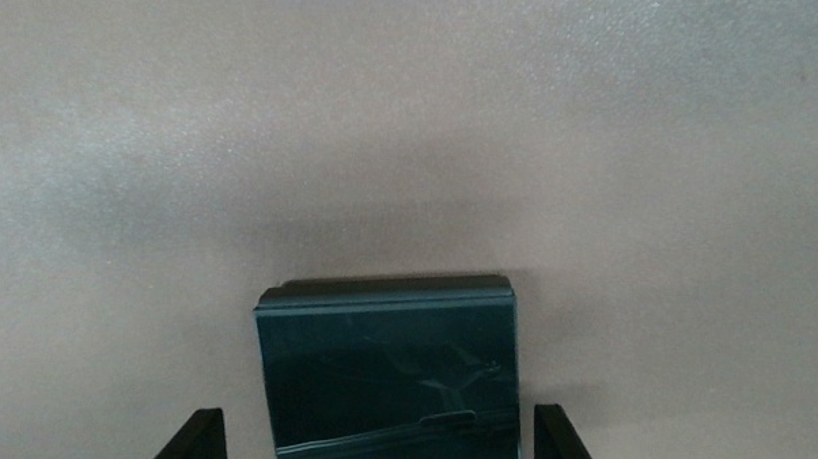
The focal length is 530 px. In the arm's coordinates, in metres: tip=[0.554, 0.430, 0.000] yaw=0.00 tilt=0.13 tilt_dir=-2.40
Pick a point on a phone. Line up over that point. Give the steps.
Phone: at (390, 399)
Where the gripper would land: (380, 416)
Gap right in the image ≈ 0.005 m
Gap up in the image ≈ 0.014 m
Image right, in the arm's axes = (cos(yaw), sin(yaw)) = (cos(0.00), sin(0.00)) = (1.000, 0.000)
Image up, in the arm's axes = (-sin(yaw), cos(yaw)) = (0.000, 1.000)
Move = gap right × image right + gap up × image up = 0.005 × (1.000, 0.000) + 0.014 × (0.000, 1.000) = (0.005, 0.014) m
Target = tip + move = (0.554, 0.430) + (0.005, 0.014) = (0.559, 0.444) m
Distance to move = √(0.005² + 0.014²) = 0.015 m
Lined up before the move (within 0.02 m)? 0.015 < 0.02, so yes
